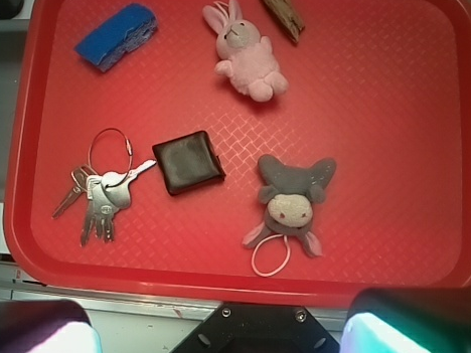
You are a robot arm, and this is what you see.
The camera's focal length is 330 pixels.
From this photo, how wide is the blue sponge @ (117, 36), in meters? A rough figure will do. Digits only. 0.03
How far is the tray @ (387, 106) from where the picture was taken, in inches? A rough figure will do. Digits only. 12
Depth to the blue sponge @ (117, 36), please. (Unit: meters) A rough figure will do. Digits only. 0.29
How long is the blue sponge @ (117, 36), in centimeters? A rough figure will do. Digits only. 7
